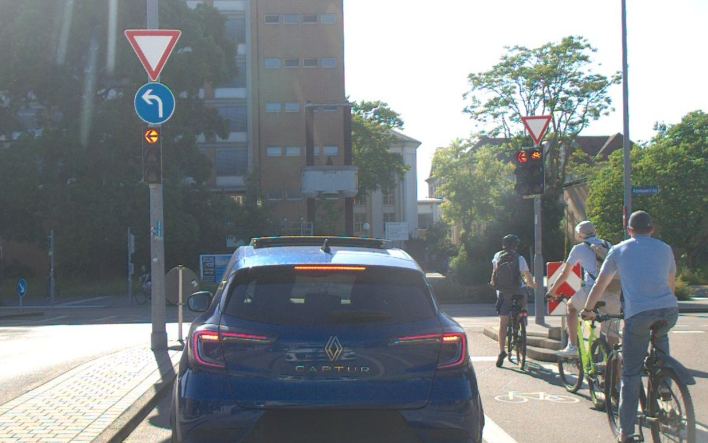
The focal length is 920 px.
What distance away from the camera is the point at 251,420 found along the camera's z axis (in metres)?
4.76

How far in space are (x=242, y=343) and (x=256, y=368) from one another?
0.48 feet

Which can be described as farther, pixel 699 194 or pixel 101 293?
pixel 101 293

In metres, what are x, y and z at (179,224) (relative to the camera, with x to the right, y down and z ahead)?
(-10.09, 0.18, 52.98)

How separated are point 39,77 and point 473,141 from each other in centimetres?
3337

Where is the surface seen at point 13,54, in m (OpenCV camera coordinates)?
(-18.81, -8.79, 50.71)

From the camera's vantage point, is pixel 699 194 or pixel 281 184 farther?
pixel 281 184

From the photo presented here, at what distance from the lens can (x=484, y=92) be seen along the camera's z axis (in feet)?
230

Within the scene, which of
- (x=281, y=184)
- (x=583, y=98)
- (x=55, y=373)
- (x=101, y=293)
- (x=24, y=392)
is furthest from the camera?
(x=281, y=184)

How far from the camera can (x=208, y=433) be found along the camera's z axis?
187 inches

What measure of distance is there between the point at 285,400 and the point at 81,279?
178 ft

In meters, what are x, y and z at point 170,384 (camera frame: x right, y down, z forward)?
(-2.03, 1.72, 10.16)

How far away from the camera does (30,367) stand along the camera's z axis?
12.7m

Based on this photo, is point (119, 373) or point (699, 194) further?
point (699, 194)

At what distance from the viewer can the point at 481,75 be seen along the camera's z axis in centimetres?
6881

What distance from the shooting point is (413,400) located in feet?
15.9

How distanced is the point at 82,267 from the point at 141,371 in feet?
176

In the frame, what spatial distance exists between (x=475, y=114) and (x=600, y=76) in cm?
954

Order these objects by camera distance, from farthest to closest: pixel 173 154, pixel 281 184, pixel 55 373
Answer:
pixel 281 184 → pixel 173 154 → pixel 55 373

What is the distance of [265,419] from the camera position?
4.77 m

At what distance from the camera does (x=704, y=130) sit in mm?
45884

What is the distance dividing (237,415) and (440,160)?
249 feet

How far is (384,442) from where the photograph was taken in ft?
15.8
